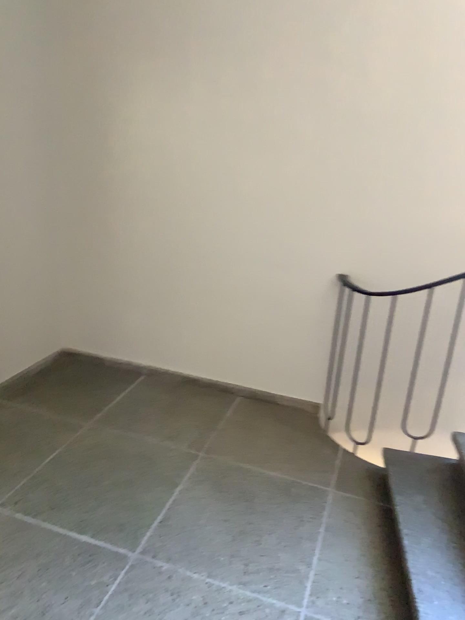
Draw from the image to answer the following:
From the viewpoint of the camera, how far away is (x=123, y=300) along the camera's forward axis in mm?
3410

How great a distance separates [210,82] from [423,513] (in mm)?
2396

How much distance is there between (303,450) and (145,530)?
3.27 ft

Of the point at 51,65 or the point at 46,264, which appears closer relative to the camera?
the point at 51,65

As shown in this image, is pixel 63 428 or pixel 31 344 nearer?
pixel 63 428

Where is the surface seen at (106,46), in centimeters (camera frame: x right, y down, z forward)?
(-72, -148, 296)

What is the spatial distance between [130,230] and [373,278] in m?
1.51

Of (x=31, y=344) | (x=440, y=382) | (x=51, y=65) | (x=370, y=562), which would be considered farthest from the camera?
(x=31, y=344)

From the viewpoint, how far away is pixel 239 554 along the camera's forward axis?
6.76 feet

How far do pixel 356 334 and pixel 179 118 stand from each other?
1.61m

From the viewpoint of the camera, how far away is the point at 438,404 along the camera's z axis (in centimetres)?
280

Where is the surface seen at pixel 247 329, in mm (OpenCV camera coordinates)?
(96, 163, 3197)

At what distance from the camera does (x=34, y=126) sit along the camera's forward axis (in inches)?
118

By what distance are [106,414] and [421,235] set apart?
2014 mm

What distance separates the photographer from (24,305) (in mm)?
3186

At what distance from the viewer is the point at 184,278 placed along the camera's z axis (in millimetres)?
3230

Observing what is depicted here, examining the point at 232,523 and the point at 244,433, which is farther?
the point at 244,433

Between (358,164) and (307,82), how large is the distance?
1.65 feet

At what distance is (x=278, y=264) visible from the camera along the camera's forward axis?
3018mm

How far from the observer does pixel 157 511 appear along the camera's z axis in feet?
7.41

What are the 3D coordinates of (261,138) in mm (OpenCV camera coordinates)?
(166, -912, 2840)

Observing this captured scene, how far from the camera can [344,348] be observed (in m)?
3.02

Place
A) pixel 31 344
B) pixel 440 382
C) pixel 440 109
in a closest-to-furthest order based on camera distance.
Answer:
pixel 440 109, pixel 440 382, pixel 31 344
